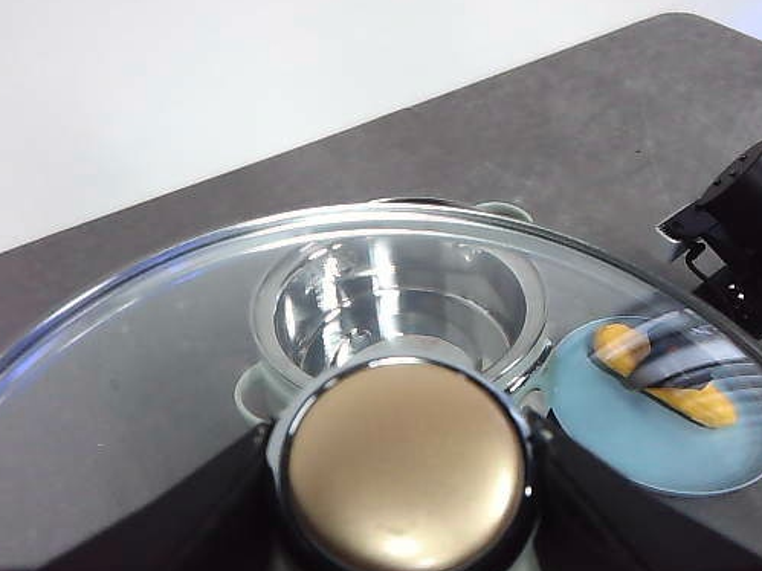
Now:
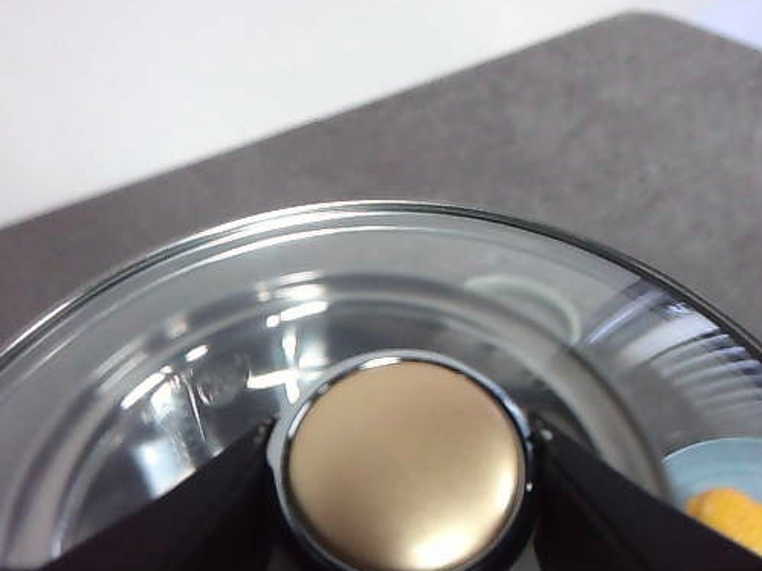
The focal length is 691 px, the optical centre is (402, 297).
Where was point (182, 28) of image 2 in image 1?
[314, 47]
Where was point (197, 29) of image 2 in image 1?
[324, 48]
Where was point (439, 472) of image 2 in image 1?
moved
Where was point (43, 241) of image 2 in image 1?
[225, 191]
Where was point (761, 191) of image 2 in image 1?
[728, 159]
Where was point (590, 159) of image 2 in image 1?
[603, 136]
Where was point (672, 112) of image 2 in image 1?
[677, 98]
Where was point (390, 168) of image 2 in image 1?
[454, 143]
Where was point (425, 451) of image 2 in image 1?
moved
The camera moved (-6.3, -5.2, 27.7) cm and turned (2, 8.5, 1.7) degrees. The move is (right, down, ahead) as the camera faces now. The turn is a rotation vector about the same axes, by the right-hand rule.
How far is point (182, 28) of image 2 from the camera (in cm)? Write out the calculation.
Same point in image 1: (314, 47)
Lens distortion: small
With the camera's turn undone = (314, 47) rotated by (-2, -8.5, -1.7) degrees = (201, 71)
Shift in y = 71 − 28 = 43 px
Pixels from centre = 71 − 297 = -226 px
Depth = (focal length × move down − pixels from centre × move ahead) ÷ shift = (691 × (-5.2) − (-226) × 27.7) ÷ 43 = (-3593.2 − (-6260.2)) ÷ 43 = 2667 ÷ 43 = 62.0 cm
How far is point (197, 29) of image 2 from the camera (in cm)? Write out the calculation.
Same point in image 1: (324, 48)
Lens distortion: small
With the camera's turn undone = (324, 48) rotated by (-2, -8.5, -1.7) degrees = (212, 72)
Shift in y = 72 − 29 = 43 px
Pixels from centre = 72 − 297 = -225 px
Depth = (focal length × move down − pixels from centre × move ahead) ÷ shift = (691 × (-5.2) − (-225) × 27.7) ÷ 43 = (-3593.2 − (-6232.5)) ÷ 43 = 2639.3 ÷ 43 = 61.4 cm
